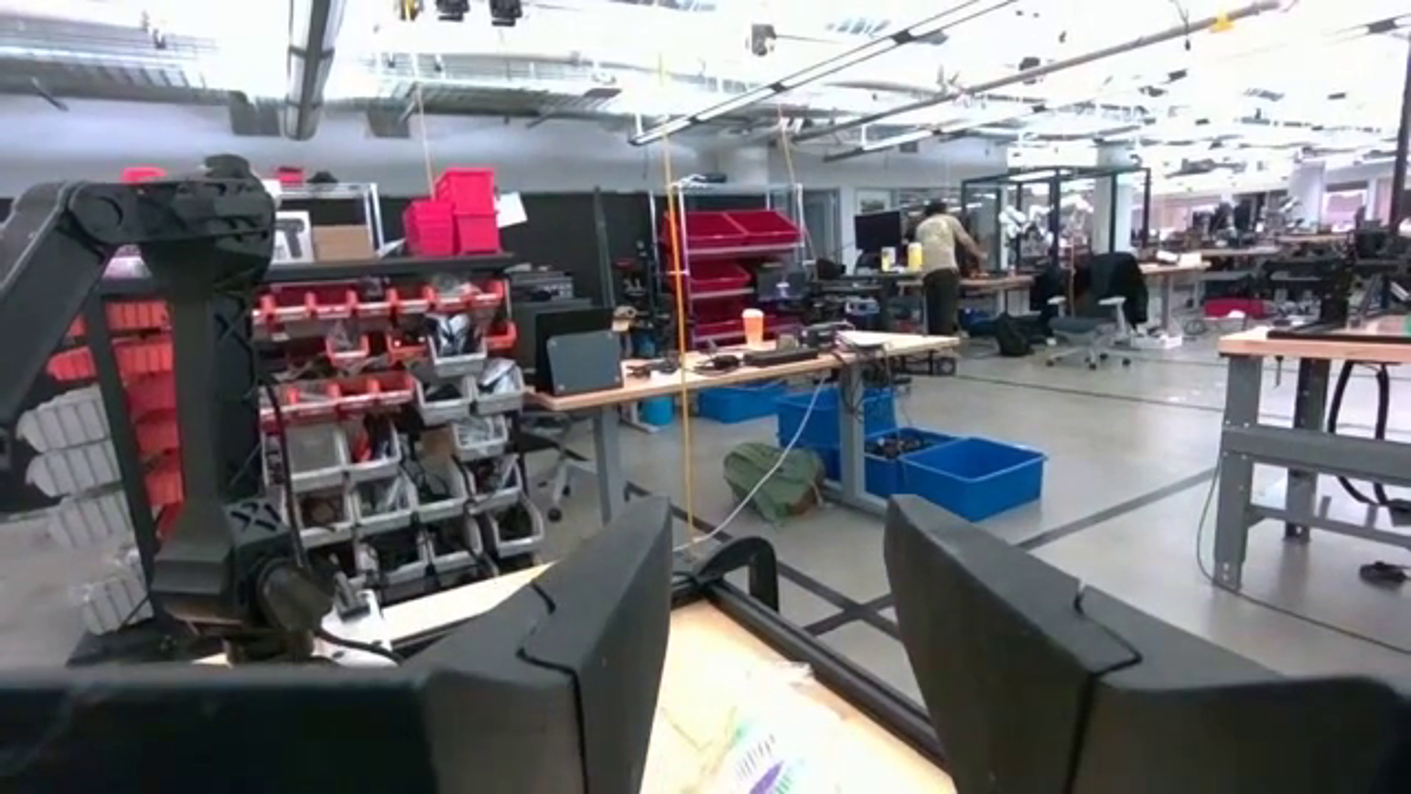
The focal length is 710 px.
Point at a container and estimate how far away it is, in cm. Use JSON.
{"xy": [982, 481], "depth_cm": 288.1}
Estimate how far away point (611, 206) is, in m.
5.047
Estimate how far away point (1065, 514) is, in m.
2.894
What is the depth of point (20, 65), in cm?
385.8
